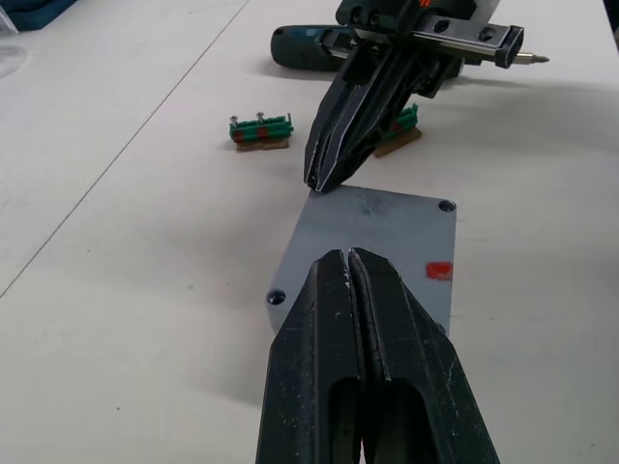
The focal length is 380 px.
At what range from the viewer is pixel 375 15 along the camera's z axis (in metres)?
0.165

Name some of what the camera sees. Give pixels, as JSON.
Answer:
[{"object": "dark navy pen-shaped electric screwdriver", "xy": [307, 46]}]

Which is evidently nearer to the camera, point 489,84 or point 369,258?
point 369,258

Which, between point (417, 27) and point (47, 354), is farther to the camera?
point (47, 354)

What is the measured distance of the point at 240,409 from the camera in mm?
183

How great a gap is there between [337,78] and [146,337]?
0.561 ft

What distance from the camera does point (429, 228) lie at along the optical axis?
16.5cm

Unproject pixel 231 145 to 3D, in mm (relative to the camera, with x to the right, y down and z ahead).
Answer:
(-62, -67, 305)

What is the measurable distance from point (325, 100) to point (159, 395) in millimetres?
169

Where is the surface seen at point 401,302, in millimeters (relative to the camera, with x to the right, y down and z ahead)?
(17, 13, 70)

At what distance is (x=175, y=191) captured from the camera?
280 mm

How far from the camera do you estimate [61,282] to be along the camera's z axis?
9.45 inches

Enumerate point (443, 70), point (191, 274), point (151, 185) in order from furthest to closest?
point (151, 185) → point (191, 274) → point (443, 70)

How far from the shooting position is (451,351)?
6.3cm

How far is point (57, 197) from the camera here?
28.9 centimetres

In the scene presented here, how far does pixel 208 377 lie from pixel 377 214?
118mm

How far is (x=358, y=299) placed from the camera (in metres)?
0.075

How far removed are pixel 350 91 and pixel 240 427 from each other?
0.167m
